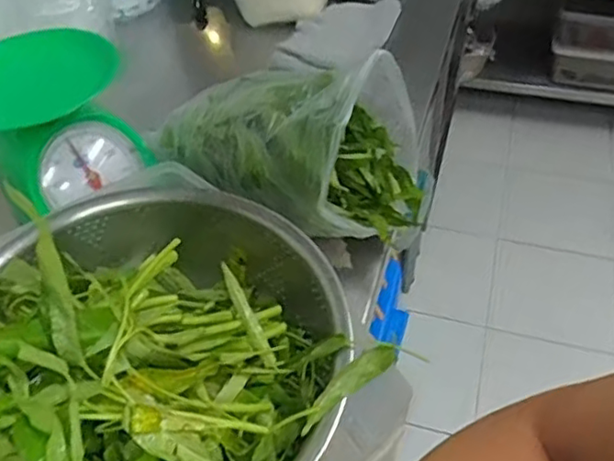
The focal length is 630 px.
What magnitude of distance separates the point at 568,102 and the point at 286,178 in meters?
1.79

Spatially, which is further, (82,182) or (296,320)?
(82,182)

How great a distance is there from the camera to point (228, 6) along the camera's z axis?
0.95m

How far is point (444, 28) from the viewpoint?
1097 millimetres

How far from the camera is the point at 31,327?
35.4 centimetres

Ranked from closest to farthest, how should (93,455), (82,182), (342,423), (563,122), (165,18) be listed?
(93,455)
(342,423)
(82,182)
(165,18)
(563,122)

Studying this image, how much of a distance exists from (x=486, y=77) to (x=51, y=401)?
74.43 inches

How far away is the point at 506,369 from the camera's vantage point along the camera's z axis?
5.250 ft

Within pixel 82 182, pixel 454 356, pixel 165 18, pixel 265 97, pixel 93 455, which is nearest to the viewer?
pixel 93 455

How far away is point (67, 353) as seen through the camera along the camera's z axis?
13.91 inches

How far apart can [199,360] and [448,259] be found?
4.811 feet

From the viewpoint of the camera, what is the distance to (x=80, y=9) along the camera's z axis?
790mm

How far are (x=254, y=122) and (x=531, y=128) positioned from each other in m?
1.81

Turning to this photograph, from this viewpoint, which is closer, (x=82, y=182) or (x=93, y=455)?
(x=93, y=455)

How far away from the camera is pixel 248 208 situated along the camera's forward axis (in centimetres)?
52.3

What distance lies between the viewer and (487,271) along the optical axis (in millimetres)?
1819

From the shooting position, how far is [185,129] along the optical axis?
600 mm

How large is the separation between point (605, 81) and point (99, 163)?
176.1cm

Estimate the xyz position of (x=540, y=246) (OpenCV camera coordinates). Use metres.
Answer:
(0.649, 0.045, 1.760)

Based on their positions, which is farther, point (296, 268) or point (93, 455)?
point (296, 268)

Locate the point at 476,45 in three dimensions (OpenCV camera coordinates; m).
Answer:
(0.500, -0.545, 1.858)

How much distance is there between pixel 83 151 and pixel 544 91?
1.74 meters

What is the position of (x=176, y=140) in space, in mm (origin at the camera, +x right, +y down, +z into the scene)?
(-131, -91, 625)
